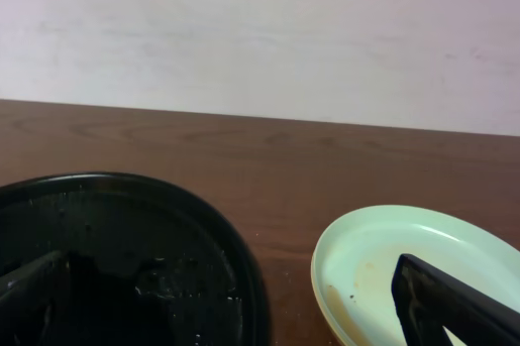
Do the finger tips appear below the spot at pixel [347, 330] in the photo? No.
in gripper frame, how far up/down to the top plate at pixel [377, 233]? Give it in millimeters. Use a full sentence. The gripper's vertical error to the top plate at pixel [377, 233], expressed in its own frame, is 131 millimeters down.
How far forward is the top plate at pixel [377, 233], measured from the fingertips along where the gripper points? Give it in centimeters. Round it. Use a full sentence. The forward distance from the fingertips along the gripper's axis to the top plate at pixel [377, 233] is 20 centimeters.
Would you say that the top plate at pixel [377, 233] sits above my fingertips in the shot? Yes.
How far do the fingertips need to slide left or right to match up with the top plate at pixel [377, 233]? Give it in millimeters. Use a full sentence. Relative to the jaws, the side-to-side position of the top plate at pixel [377, 233] is 150 millimeters right.
